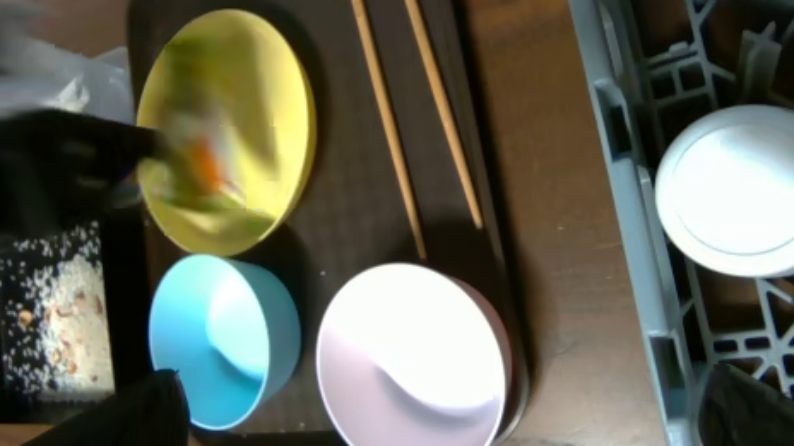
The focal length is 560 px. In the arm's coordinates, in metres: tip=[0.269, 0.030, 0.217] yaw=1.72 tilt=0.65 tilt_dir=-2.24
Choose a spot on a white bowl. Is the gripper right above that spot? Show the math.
White bowl: pixel (413, 346)
Spot straight below the gripper: (632, 290)
Error right in the image ~ -0.130 m
Error up in the image ~ -0.040 m
Image right, in the arm's axes = (cos(yaw), sin(yaw)) = (cos(1.72), sin(1.72)) = (-0.149, 0.989)
Image up, in the arm's axes = (-sin(yaw), cos(yaw)) = (-0.989, -0.149)
Move = error right * image right + error up * image up = -0.130 * (-0.149, 0.989) + (-0.040) * (-0.989, -0.149) = (0.059, -0.123) m
Target = tip + move = (0.269, 0.030) + (0.059, -0.123) = (0.328, -0.093) m
Length of the move = sqrt(0.059**2 + (-0.123)**2) = 0.136 m
Lined up (within 0.02 m)? 0.136 >= 0.02, so no
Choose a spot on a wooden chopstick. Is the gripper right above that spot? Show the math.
Wooden chopstick: pixel (456, 147)
Spot straight below the gripper: (632, 290)
Error right in the image ~ -0.100 m
Error up in the image ~ 0.082 m
Image right, in the arm's axes = (cos(yaw), sin(yaw)) = (cos(1.72), sin(1.72)) = (-0.149, 0.989)
Image up, in the arm's axes = (-sin(yaw), cos(yaw)) = (-0.989, -0.149)
Move = error right * image right + error up * image up = -0.100 * (-0.149, 0.989) + 0.082 * (-0.989, -0.149) = (-0.066, -0.111) m
Target = tip + move = (0.269, 0.030) + (-0.066, -0.111) = (0.203, -0.081) m
Length of the move = sqrt((-0.066)**2 + (-0.111)**2) = 0.129 m
Lined up (within 0.02 m)? 0.129 >= 0.02, so no
